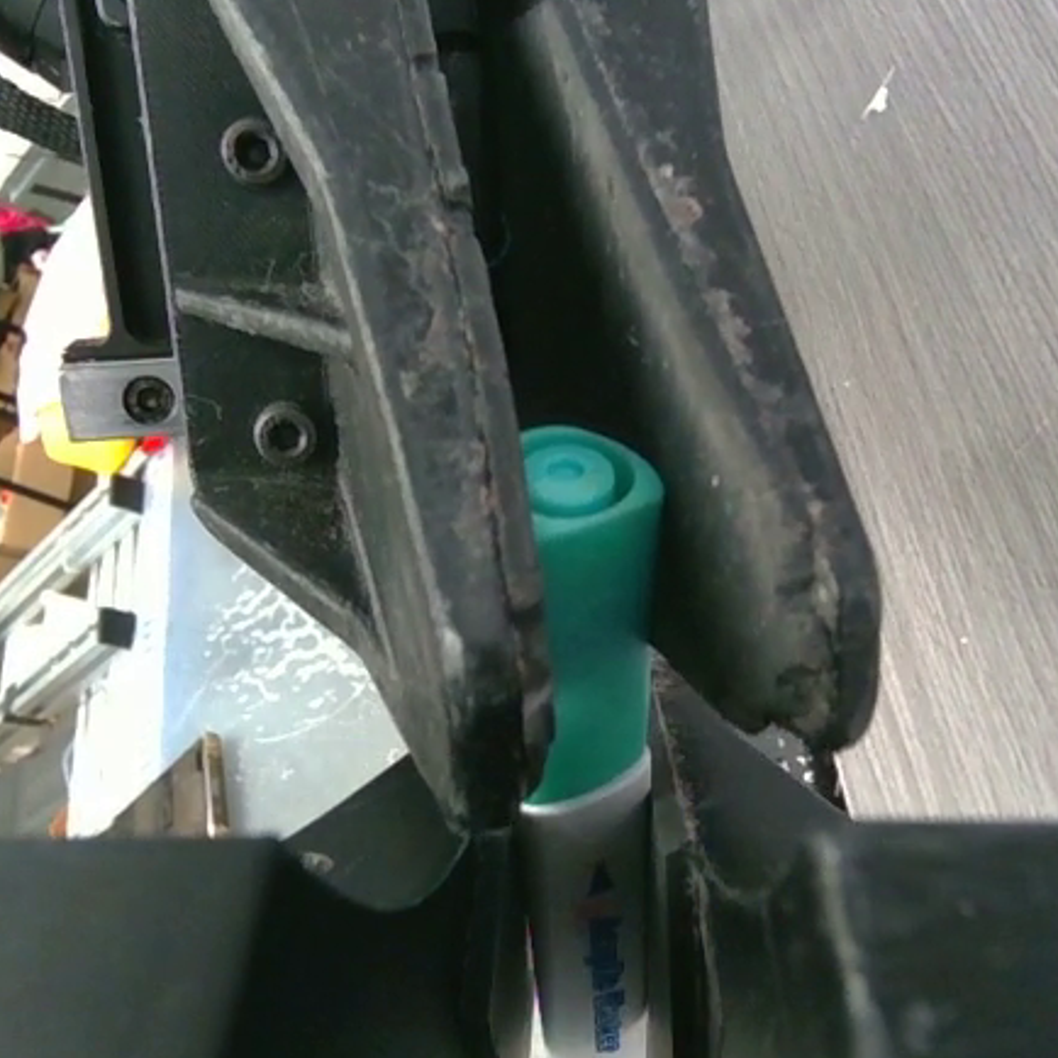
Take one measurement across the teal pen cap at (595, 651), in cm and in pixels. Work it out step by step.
Real span ≈ 3.2 cm
Endpoints: (591, 431), (599, 787)
Span in the image = sqrt((599 - 591)^2 + (787 - 431)^2) = 356 px
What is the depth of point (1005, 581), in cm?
34.9
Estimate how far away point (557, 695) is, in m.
0.09
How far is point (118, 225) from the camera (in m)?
0.13
